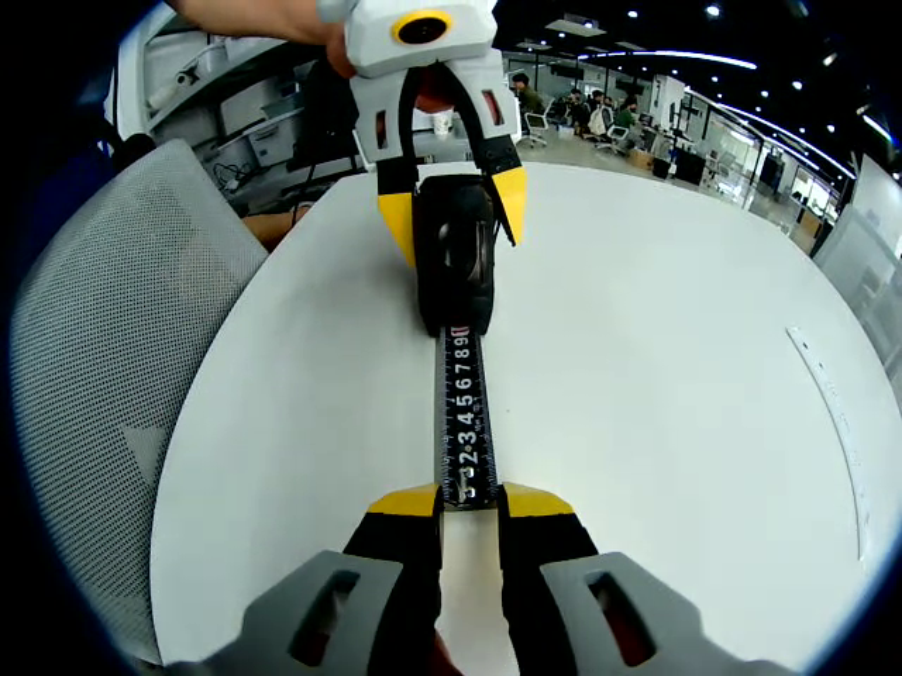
For the case at [458, 269] to reach the blade, which vertical direction in the image does it need to move?

down

With the gripper fingers opening to 10 cm, is the case at [458, 269] too wide to fit between them?

No

